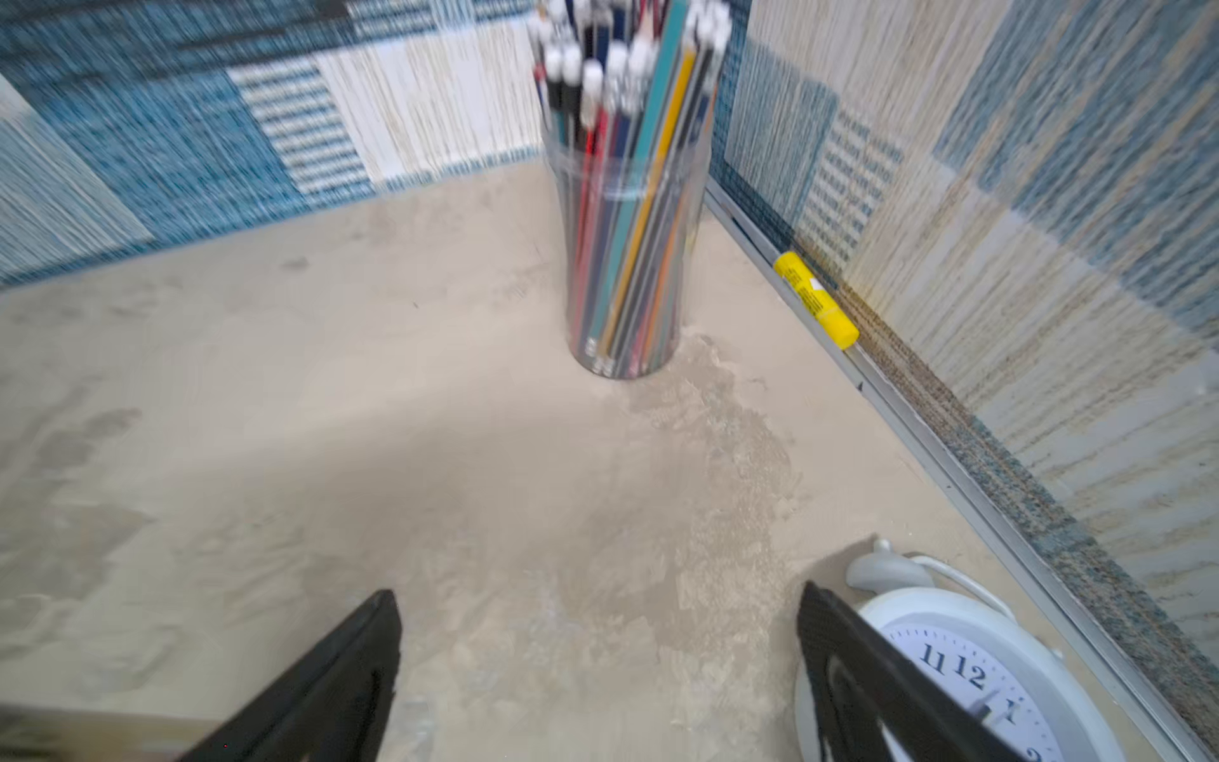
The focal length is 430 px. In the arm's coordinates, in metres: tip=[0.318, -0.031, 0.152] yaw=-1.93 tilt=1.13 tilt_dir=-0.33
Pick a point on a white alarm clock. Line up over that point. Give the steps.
White alarm clock: at (957, 672)
Spot straight below the gripper: (618, 683)
Error right in the picture ≈ 0.145 m
Error up in the picture ≈ 0.002 m
Picture right, in the arm's axes = (cos(yaw), sin(yaw)) = (cos(-1.93), sin(-1.93)) = (-0.352, -0.936)
Picture up, in the arm's axes = (-sin(yaw), cos(yaw)) = (0.936, -0.352)
Move = error right × picture right + error up × picture up = 0.145 × (-0.352, -0.936) + 0.002 × (0.936, -0.352) = (-0.049, -0.136) m
Goal = tip + move = (0.318, -0.031) + (-0.049, -0.136) = (0.269, -0.167) m
Distance to move = √((-0.049)² + (-0.136)²) = 0.145 m
Lined up already (within 0.02 m)? 0.145 ≥ 0.02, so no
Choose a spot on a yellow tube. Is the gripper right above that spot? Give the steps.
Yellow tube: at (814, 300)
Spot straight below the gripper: (618, 683)
Error right in the picture ≈ 0.171 m
Error up in the picture ≈ 0.256 m
Picture right, in the arm's axes = (cos(yaw), sin(yaw)) = (cos(-1.93), sin(-1.93)) = (-0.352, -0.936)
Picture up, in the arm's axes = (-sin(yaw), cos(yaw)) = (0.936, -0.352)
Move = error right × picture right + error up × picture up = 0.171 × (-0.352, -0.936) + 0.256 × (0.936, -0.352) = (0.179, -0.250) m
Goal = tip + move = (0.318, -0.031) + (0.179, -0.250) = (0.497, -0.281) m
Distance to move = √(0.179² + (-0.250)²) = 0.307 m
Lined up (within 0.02 m)? 0.307 ≥ 0.02, so no
